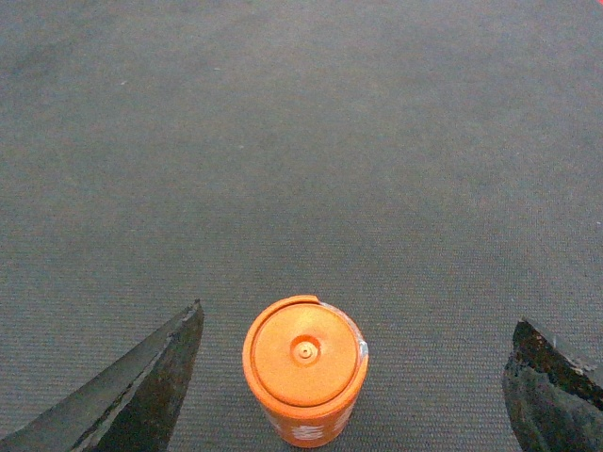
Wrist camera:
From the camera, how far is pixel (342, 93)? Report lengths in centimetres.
40.4 cm.

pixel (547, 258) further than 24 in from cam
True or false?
False.

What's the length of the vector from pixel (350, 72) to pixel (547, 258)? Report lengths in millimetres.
293 mm.

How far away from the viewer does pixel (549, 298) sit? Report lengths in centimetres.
24.0 cm.

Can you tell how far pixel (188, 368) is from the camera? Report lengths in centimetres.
9.5 cm.

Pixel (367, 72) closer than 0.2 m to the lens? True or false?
False.

